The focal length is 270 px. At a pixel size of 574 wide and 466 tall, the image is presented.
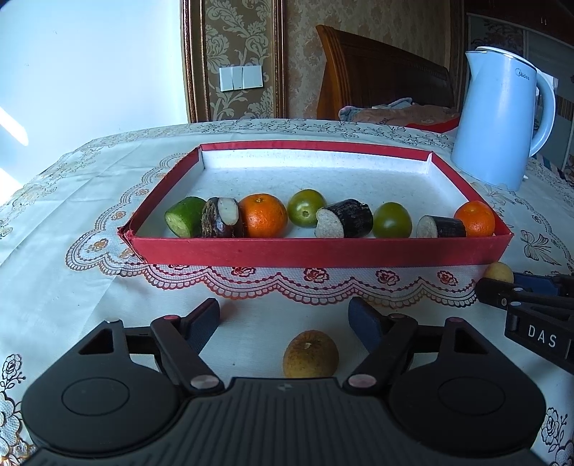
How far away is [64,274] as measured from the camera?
0.182m

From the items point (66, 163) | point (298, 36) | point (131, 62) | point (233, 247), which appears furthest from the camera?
point (298, 36)

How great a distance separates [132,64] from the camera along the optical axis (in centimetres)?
62.1

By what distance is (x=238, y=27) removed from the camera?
0.725 meters

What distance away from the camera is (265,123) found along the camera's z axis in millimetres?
559

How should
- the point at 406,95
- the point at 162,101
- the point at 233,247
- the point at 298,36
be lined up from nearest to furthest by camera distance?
1. the point at 233,247
2. the point at 162,101
3. the point at 298,36
4. the point at 406,95

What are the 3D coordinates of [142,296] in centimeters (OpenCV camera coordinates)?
(-10.2, 4.2, 17.1)

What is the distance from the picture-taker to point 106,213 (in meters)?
0.264

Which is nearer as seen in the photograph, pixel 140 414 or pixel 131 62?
pixel 140 414

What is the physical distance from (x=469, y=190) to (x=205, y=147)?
0.320 meters

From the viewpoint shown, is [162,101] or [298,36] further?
[298,36]

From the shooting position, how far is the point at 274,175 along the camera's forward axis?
0.319 metres

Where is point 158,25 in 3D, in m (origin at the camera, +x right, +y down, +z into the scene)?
(-0.402, -0.685, 0.585)

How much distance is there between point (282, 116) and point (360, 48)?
60.3cm

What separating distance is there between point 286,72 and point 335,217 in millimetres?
1045

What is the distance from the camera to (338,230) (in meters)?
0.191

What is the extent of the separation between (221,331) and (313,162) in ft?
0.811

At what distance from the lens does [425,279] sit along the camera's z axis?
183 mm

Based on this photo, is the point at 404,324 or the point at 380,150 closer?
the point at 404,324

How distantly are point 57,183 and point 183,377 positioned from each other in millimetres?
514

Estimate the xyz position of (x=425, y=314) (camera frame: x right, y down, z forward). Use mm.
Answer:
(95, 52, 158)

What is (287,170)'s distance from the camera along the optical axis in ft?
1.083

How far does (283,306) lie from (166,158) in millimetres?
343
